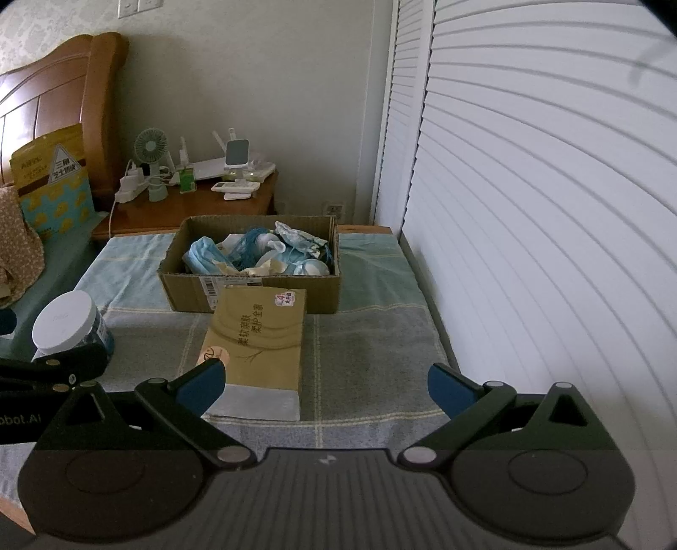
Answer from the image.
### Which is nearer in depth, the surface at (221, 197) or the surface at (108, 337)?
The surface at (108, 337)

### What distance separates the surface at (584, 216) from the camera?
Approx. 159 mm

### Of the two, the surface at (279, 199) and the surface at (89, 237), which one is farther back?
The surface at (279, 199)

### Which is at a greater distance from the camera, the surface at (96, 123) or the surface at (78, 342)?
The surface at (96, 123)

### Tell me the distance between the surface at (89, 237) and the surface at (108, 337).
Approx. 552 mm

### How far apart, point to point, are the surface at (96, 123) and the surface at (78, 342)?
Approx. 772 mm

